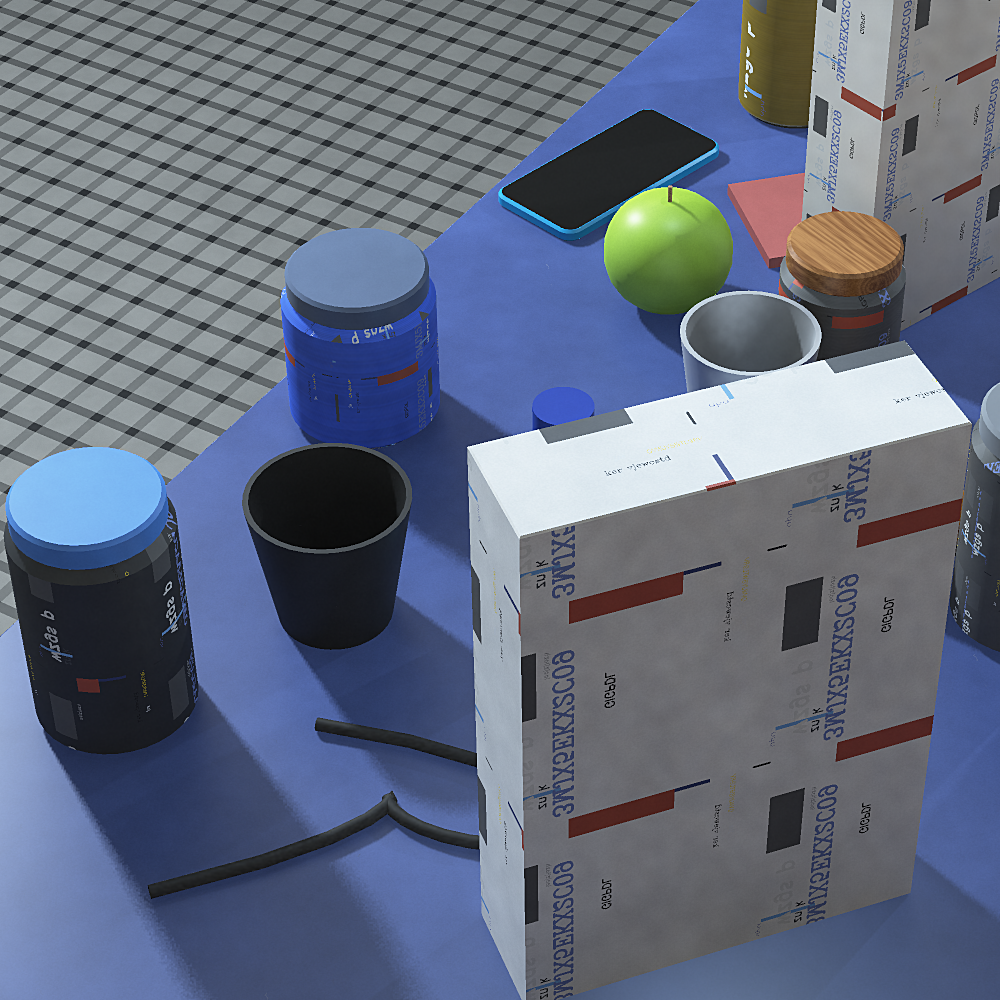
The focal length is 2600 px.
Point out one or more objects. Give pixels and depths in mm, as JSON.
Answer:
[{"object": "cup", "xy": [330, 516], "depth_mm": 1351}, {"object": "jar", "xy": [101, 600], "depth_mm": 1200}]

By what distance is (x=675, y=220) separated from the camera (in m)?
1.495

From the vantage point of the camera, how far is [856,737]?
3.650ft

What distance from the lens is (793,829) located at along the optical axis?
44.76 inches

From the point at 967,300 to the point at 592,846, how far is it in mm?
575

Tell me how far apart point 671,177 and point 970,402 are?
27.3cm

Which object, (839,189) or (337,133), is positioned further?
(337,133)

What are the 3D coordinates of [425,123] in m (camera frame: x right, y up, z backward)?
(-0.085, 0.431, -2.976)

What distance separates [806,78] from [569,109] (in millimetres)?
1349

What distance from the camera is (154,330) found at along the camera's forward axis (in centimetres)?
268.4

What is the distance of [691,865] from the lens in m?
1.127

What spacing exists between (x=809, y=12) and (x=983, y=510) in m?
0.481

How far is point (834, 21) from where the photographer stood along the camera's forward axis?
4.597 feet

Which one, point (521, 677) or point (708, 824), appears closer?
point (521, 677)

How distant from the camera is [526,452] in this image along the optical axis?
1.006 m

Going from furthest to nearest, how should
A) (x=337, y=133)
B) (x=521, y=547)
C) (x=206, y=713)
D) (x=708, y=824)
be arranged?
(x=337, y=133)
(x=206, y=713)
(x=708, y=824)
(x=521, y=547)

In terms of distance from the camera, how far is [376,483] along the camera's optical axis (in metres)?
1.331

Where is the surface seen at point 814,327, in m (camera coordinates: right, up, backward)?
(0.167, 0.092, -1.381)
